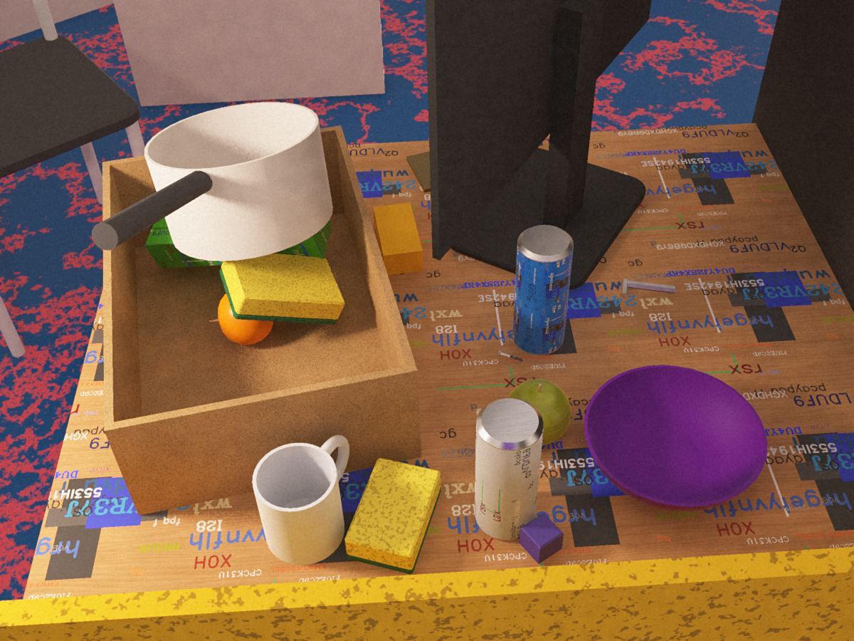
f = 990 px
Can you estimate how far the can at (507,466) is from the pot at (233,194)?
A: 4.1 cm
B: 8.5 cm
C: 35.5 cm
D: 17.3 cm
C
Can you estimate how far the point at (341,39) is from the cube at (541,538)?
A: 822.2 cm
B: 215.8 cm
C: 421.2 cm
B
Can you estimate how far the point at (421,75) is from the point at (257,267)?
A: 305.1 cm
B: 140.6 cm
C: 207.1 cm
C
